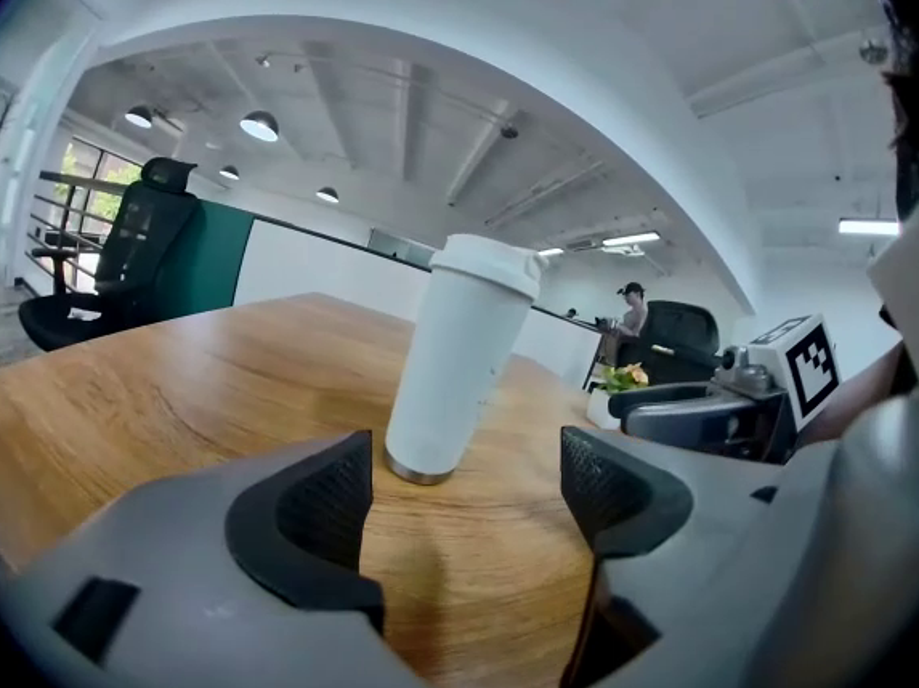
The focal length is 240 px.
1. what depth is the cup at
17 cm
2. What's the actual width across the cup?
7 cm
